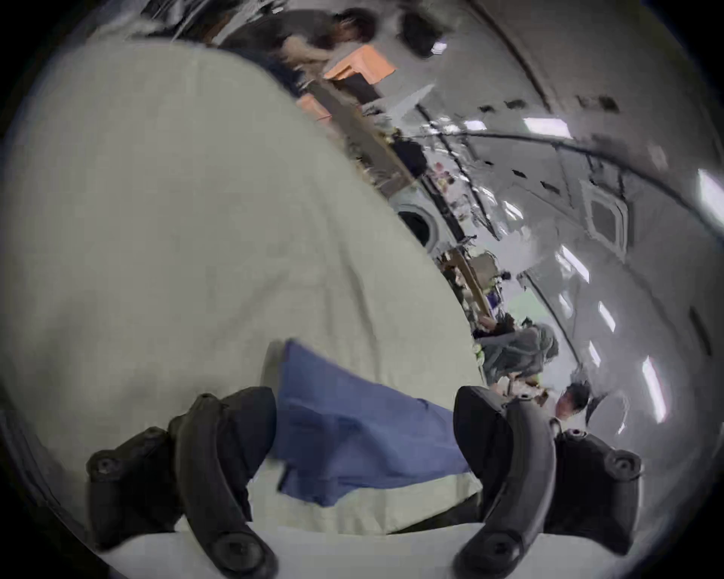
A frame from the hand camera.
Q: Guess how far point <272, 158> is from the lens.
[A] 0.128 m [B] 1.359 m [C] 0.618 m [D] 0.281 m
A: D
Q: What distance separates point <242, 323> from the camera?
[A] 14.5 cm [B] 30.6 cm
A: A
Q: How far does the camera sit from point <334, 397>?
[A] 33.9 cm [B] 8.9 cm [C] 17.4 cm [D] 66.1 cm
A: C
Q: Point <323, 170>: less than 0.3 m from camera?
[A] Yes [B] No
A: B
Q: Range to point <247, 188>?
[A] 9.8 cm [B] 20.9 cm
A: B
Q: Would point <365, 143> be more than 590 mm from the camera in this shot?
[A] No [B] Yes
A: B
